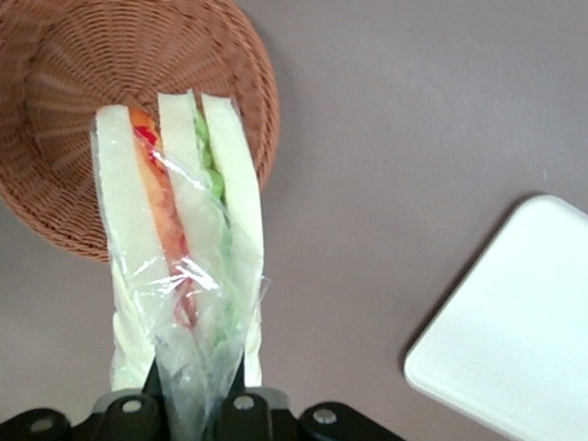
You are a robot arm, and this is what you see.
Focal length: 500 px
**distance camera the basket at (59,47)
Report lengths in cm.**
46.4 cm.

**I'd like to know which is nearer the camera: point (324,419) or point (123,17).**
Point (324,419).

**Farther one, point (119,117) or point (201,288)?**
Point (119,117).

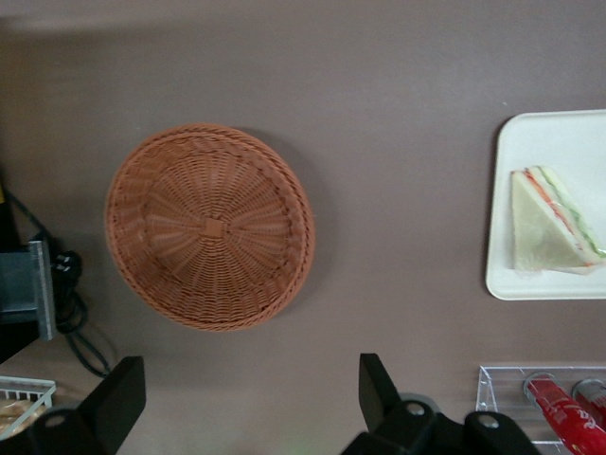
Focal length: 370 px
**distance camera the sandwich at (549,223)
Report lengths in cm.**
47.0 cm.

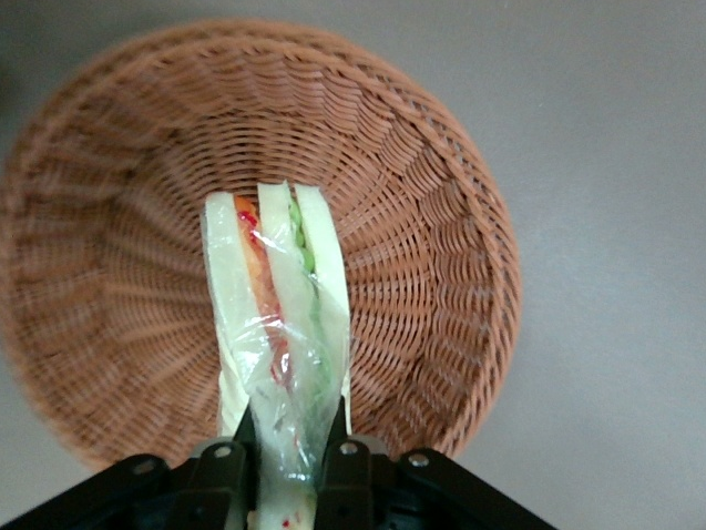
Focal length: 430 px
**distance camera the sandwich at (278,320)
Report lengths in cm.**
14.6 cm.

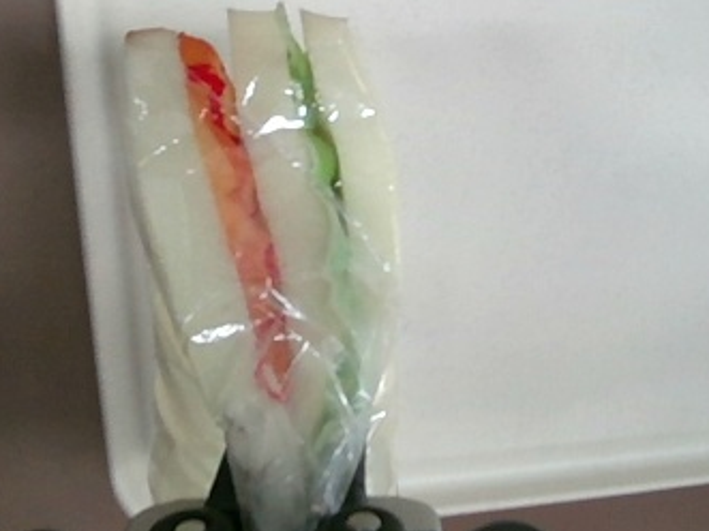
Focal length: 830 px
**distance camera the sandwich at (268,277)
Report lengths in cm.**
15.0 cm.

